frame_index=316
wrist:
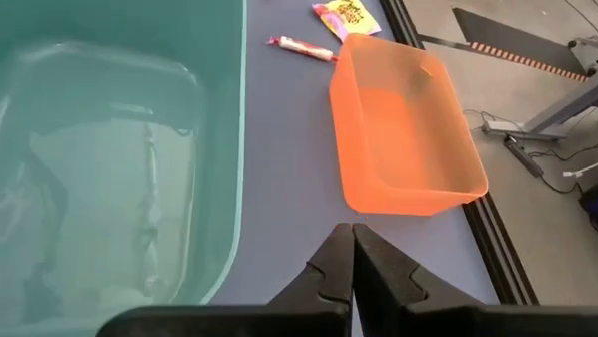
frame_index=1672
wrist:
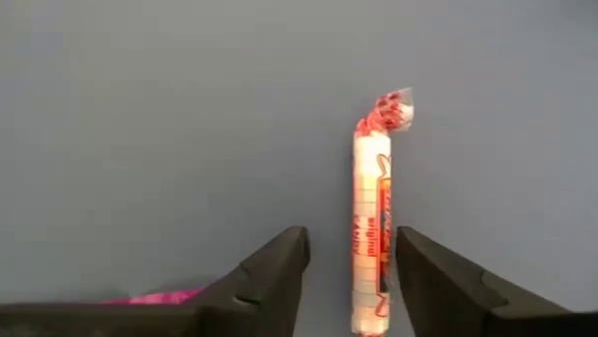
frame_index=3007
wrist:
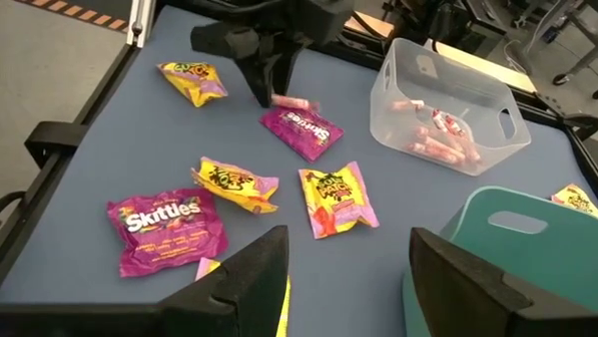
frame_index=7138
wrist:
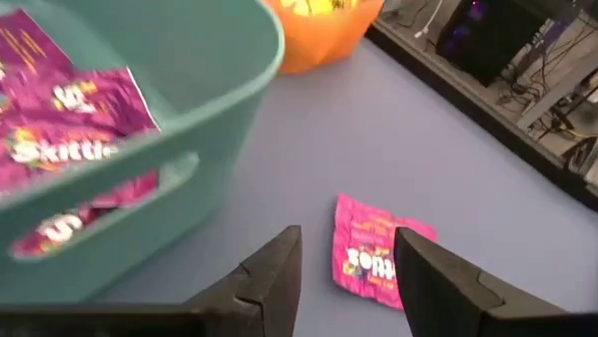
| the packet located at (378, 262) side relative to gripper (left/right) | right |
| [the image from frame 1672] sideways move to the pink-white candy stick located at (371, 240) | 0.4 cm right |
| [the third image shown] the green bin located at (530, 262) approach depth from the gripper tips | 18.0 cm |
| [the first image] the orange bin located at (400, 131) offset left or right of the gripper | 8.4 cm right |
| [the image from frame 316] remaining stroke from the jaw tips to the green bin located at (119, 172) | 14.1 cm |
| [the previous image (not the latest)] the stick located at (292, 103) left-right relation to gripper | left |
